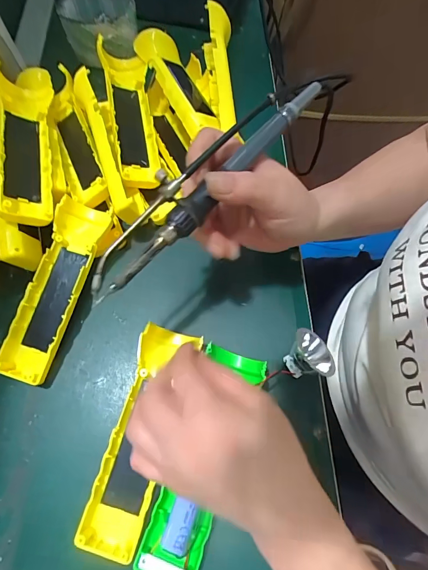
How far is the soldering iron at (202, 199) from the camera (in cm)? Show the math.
Edges: (305, 88), (122, 287)
Real span parallel to the image plane ≈ 17.7 cm
Apparent span = √((305 - 122)² + (287 - 88)²) = 270 px
Focal length ≈ 340 px
Depth = focal length · real span / apparent span = 340 · 17.7 / 270 = 22.3 cm
